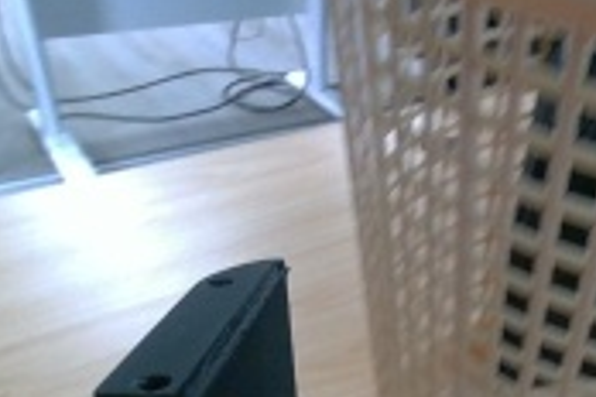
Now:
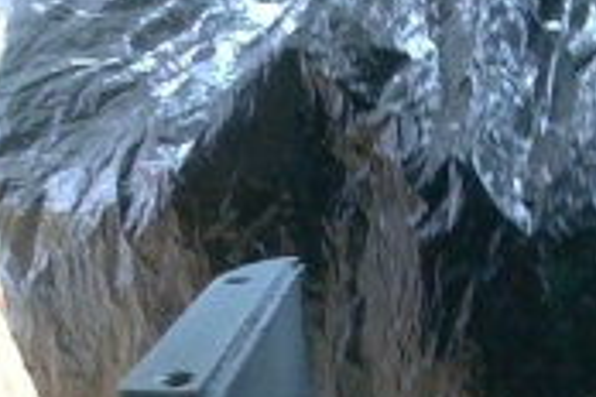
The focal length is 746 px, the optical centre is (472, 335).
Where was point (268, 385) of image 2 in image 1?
on the gripper
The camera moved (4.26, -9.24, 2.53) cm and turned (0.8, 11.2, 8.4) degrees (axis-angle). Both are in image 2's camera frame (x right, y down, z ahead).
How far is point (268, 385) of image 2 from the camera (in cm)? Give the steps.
Match in image 1: it moves with the camera, so can't triangulate
Depth ≈ 9.5 cm
